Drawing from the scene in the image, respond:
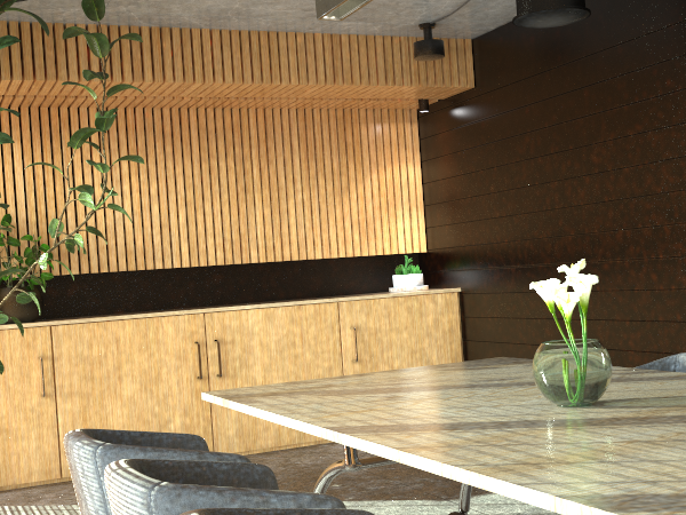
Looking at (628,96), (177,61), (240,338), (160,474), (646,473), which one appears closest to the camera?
(646,473)

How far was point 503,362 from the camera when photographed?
5602 millimetres

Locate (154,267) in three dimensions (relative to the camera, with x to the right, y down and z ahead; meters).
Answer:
(-1.66, 0.09, 9.05)

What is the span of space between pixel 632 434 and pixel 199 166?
6660 millimetres

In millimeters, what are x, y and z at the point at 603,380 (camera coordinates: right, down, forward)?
(947, 447, 3652)

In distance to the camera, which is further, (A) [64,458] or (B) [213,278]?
(B) [213,278]

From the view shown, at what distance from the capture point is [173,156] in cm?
932

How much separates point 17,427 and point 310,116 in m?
3.85

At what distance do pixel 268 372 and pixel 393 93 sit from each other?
2.72m

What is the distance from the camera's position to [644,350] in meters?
7.14

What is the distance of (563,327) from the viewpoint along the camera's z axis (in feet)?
26.3

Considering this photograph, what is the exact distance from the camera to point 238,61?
26.9 feet

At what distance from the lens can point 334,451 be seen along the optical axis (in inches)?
335

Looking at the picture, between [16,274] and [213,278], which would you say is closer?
[16,274]

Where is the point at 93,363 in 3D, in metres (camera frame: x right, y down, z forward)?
(-1.99, 0.85, 8.17)

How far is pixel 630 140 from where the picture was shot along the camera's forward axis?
7.15 metres

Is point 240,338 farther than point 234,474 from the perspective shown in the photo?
Yes

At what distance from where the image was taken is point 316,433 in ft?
12.3

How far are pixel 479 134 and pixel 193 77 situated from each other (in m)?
2.60

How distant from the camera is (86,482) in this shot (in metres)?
3.74

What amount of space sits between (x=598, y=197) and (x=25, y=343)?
4542mm

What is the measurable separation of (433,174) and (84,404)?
3947 mm

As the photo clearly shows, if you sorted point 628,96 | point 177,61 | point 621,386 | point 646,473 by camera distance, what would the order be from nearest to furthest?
1. point 646,473
2. point 621,386
3. point 628,96
4. point 177,61
